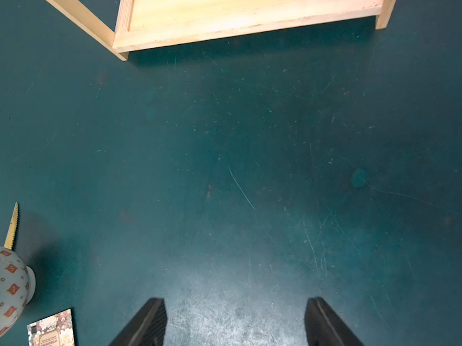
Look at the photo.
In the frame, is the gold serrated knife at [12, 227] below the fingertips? no
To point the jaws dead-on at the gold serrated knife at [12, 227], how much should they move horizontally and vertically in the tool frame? 32.5 cm to the left, then 11.9 cm down
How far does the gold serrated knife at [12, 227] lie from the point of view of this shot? 34.0 cm
